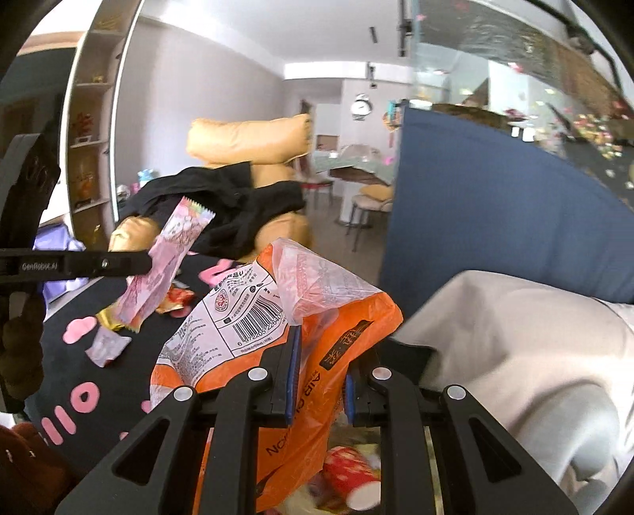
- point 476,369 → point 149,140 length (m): 2.773
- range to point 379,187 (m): 2.223
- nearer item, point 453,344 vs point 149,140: point 453,344
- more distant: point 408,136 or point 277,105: point 277,105
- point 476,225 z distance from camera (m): 0.375
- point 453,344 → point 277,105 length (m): 4.758
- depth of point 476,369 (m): 0.242
